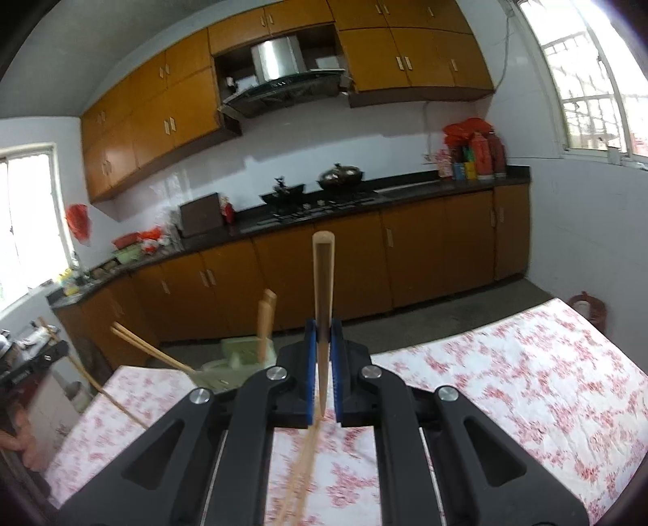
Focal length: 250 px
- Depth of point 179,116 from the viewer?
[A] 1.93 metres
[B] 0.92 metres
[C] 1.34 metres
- C
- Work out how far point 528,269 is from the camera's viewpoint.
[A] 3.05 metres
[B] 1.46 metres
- B
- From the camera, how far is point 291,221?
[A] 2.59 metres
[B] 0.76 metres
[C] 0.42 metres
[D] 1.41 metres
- D
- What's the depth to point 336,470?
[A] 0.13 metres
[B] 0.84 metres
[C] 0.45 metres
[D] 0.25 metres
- D
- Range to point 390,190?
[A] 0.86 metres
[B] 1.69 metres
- B
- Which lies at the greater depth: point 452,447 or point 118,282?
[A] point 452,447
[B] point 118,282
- B
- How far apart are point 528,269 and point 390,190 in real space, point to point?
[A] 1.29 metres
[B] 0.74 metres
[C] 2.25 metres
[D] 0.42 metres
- A
